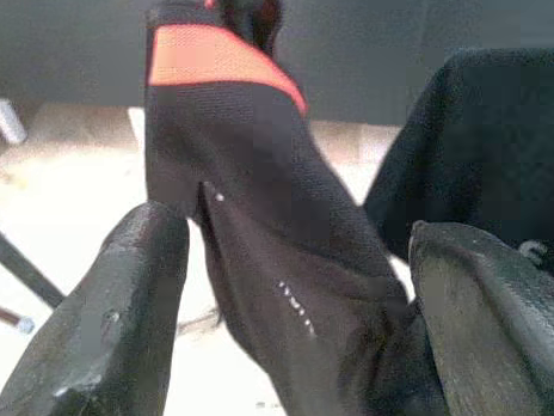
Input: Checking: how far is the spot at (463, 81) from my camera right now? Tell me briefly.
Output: The estimated depth of the spot at (463, 81) from the camera is 30.4 centimeters.
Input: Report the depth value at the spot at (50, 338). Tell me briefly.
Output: The distance from the camera to the spot at (50, 338) is 6.3 centimeters.
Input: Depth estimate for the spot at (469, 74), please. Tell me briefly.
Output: The distance between the lens and the spot at (469, 74) is 30.1 centimeters.
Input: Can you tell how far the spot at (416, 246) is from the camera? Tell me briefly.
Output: The spot at (416, 246) lies at roughly 10.3 centimeters from the camera.
